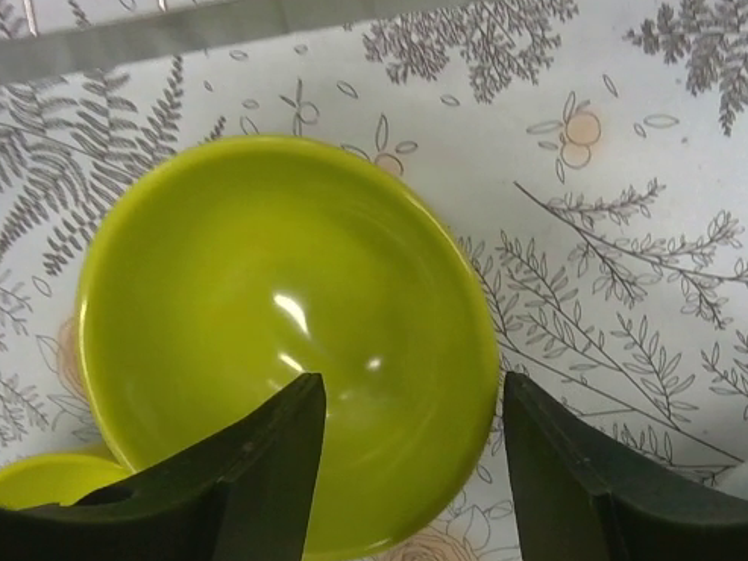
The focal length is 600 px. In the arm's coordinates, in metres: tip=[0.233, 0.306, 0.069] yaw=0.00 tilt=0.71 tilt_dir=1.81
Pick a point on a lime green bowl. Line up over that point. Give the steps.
Lime green bowl: pixel (263, 260)
Going straight down, the gripper lands at: (432, 360)
Offset right in the image ~ -0.052 m
Offset up in the image ~ 0.028 m
Image right, in the arm's axes = (cos(yaw), sin(yaw)) = (cos(0.00), sin(0.00)) = (1.000, 0.000)
Image up, in the arm's axes = (-sin(yaw), cos(yaw)) = (0.000, 1.000)
Move = offset right * image right + offset up * image up = -0.052 * (1.000, 0.000) + 0.028 * (0.000, 1.000) = (-0.052, 0.028) m
Target = tip + move = (0.233, 0.306) + (-0.052, 0.028) = (0.181, 0.334) m
Distance to move = sqrt((-0.052)**2 + 0.028**2) = 0.059 m
Lined up before moving (within 0.02 m)? 0.059 >= 0.02, so no
